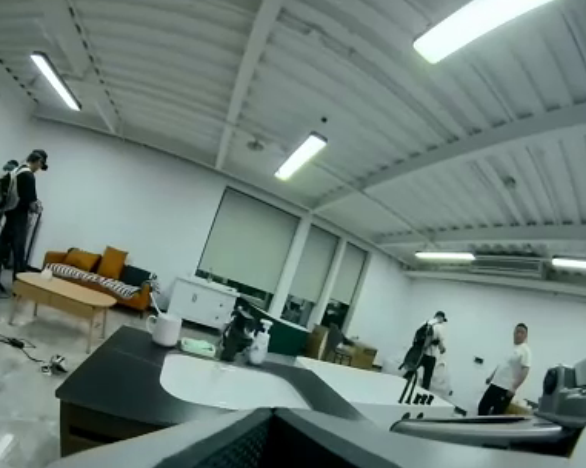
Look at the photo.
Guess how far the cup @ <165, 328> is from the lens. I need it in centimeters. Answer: Somewhere near 61 cm.
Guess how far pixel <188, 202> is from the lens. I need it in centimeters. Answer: Somewhere near 399 cm.
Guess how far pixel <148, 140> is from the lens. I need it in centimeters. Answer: Somewhere near 360 cm.
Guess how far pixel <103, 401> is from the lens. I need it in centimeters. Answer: Somewhere near 25 cm.
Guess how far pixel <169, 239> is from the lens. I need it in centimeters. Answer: Somewhere near 376 cm.
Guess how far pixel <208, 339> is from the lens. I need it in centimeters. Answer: Somewhere near 302 cm.
